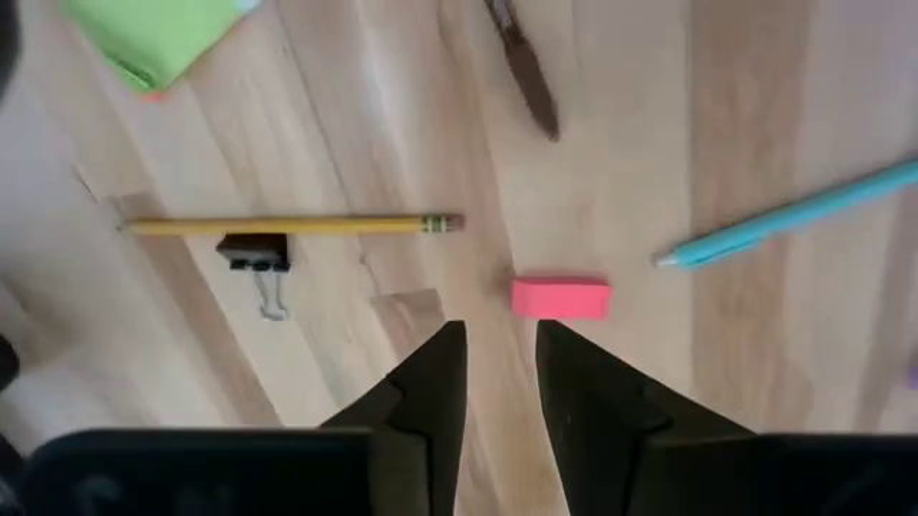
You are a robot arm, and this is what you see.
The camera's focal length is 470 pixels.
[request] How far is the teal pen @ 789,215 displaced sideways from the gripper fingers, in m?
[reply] right: 0.142 meters
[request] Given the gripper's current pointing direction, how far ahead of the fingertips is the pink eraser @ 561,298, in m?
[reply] 0.127 meters
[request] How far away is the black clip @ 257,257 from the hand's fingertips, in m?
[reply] 0.183 meters
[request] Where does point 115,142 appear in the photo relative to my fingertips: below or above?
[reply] above
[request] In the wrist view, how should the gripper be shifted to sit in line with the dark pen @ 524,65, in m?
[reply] right: 0.016 meters; up: 0.067 meters
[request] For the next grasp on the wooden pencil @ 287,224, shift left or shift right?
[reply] left
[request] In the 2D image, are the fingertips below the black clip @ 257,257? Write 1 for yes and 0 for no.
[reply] 1
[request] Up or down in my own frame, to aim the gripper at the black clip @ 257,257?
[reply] down
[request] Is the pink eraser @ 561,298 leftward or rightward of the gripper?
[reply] right
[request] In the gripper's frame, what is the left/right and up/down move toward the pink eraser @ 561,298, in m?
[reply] right: 0.042 meters; down: 0.046 meters
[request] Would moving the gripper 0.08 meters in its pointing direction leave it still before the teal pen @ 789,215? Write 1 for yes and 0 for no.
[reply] 1
